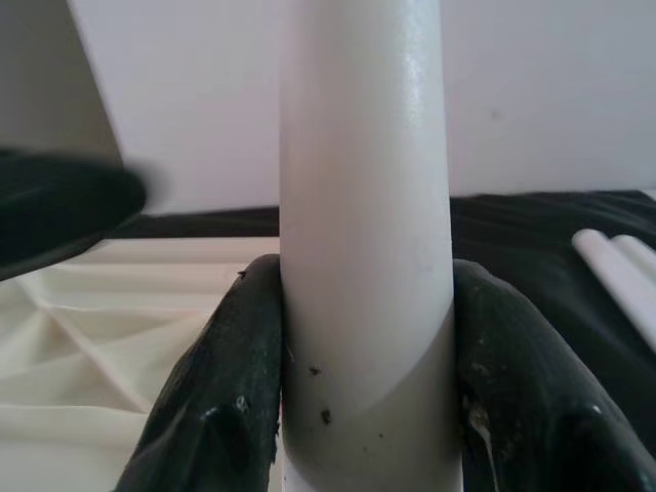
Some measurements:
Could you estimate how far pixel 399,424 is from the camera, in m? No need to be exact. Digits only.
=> 0.07
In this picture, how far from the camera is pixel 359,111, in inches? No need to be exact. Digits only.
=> 3
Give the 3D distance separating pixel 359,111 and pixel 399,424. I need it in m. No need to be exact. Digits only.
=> 0.05
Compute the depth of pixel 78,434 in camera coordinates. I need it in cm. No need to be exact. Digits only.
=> 24
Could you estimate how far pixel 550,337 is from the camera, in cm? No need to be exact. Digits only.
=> 6
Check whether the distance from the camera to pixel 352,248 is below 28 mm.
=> no
